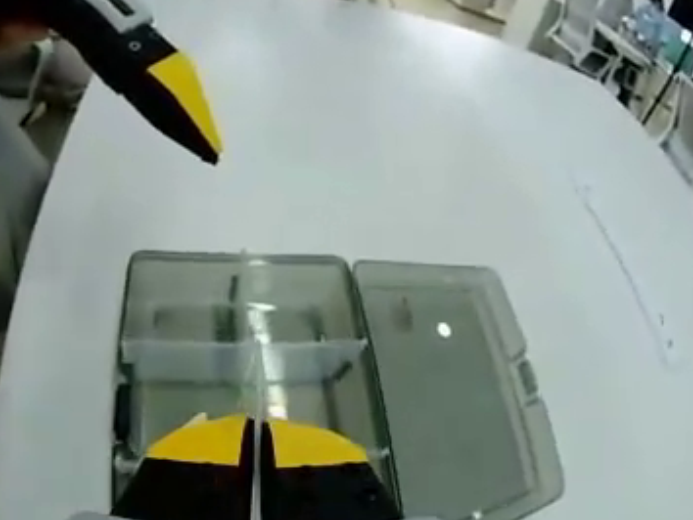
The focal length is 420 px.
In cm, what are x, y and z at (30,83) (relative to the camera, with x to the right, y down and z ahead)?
(-74.4, -43.1, 71.5)

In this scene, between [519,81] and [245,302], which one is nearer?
[245,302]

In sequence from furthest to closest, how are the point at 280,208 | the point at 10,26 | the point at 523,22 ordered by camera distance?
the point at 523,22 → the point at 280,208 → the point at 10,26

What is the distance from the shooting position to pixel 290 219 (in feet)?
0.958

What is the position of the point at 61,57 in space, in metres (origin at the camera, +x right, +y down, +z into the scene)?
(-0.674, -0.500, 0.744)

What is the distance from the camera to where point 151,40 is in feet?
0.451

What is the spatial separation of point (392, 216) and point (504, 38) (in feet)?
12.930

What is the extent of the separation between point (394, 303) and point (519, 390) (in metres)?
0.098

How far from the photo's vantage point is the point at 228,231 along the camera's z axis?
0.269m

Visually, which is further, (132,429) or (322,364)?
(322,364)

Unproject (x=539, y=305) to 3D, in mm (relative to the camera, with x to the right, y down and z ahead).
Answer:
(163, 39, 319)

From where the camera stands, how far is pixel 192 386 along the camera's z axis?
0.200 metres

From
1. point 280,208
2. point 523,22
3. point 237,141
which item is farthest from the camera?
point 523,22

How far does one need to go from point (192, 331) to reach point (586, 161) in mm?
584

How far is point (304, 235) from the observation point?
0.942 ft

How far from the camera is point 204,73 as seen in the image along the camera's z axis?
15.02 inches

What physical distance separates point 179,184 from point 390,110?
0.828 feet

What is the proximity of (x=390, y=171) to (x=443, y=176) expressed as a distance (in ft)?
0.185

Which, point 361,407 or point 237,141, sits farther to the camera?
point 237,141

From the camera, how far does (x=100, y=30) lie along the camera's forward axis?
0.127 m

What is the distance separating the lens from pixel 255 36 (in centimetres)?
46.6

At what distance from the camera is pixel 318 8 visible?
0.592 m
